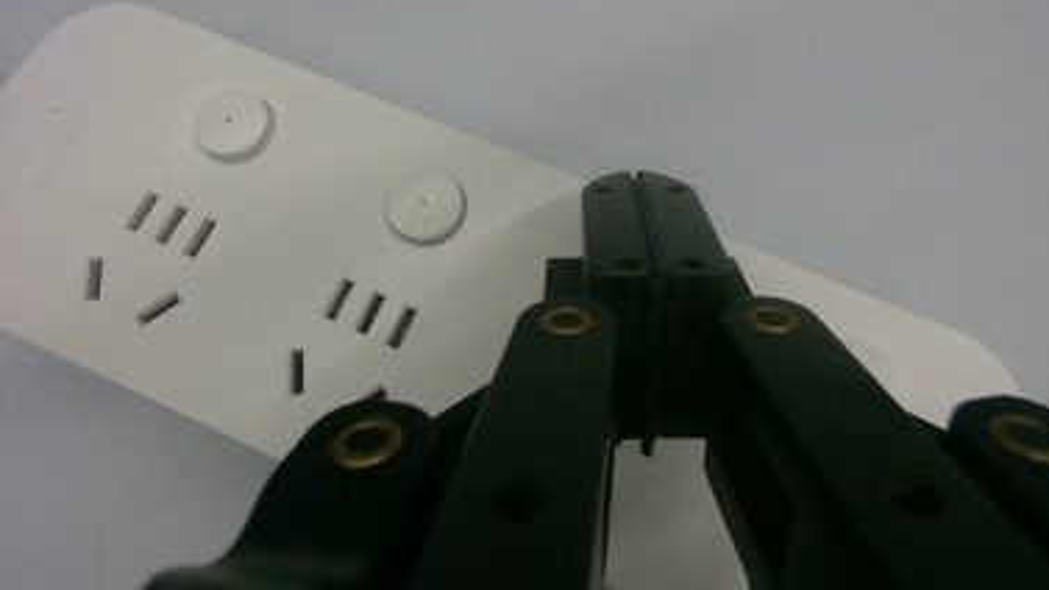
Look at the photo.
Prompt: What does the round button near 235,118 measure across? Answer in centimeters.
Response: The true width of the round button near 235,118 is 1.5 centimeters.

